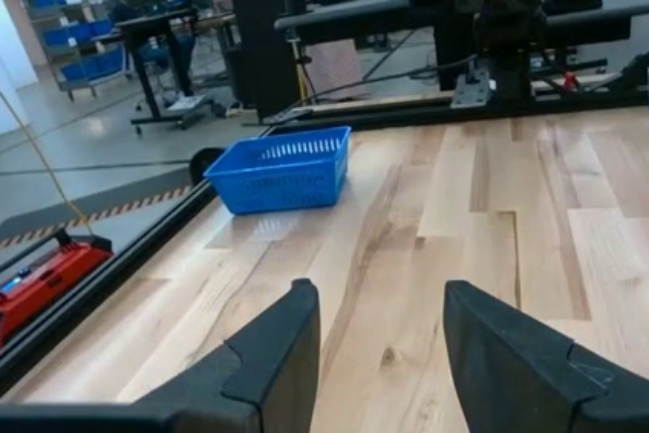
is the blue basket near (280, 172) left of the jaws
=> yes
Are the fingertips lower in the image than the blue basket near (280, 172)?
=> yes
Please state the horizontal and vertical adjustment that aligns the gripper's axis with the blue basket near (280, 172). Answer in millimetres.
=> left 72 / down 81
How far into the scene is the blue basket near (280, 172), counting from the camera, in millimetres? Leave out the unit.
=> 522
